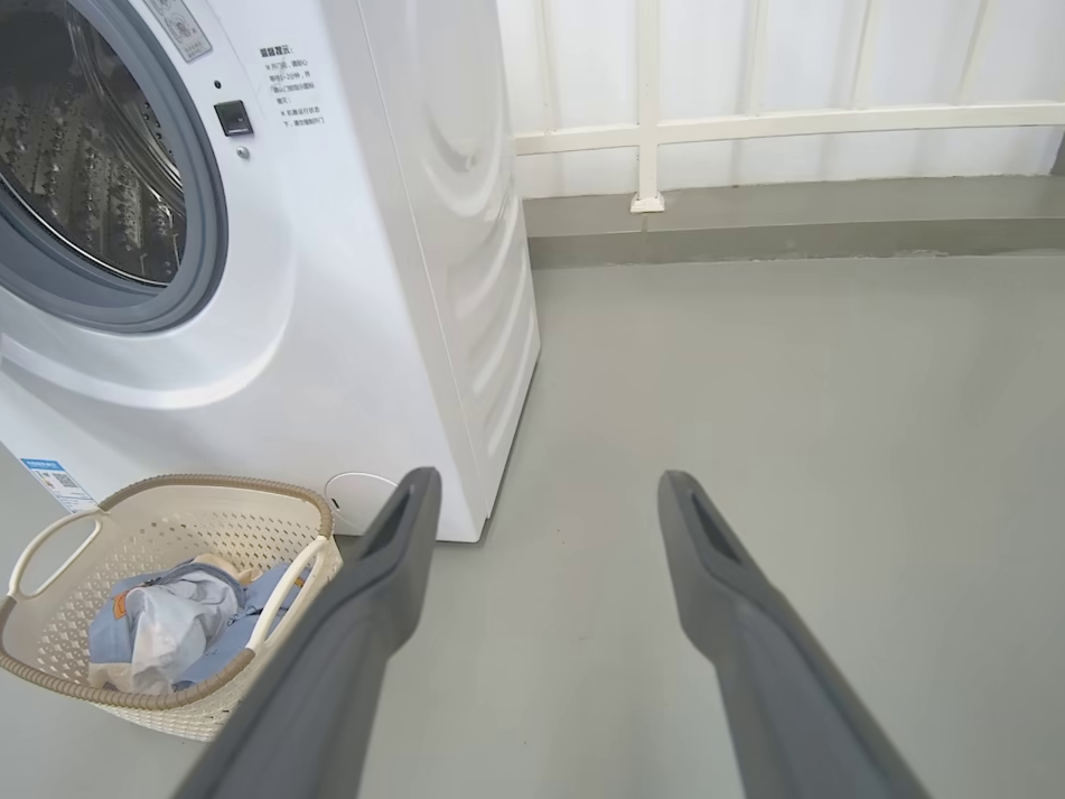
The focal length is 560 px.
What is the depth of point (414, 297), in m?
0.44
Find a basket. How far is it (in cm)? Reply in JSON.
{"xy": [177, 517], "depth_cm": 60.7}
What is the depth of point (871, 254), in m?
1.02
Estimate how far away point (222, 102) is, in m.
0.37
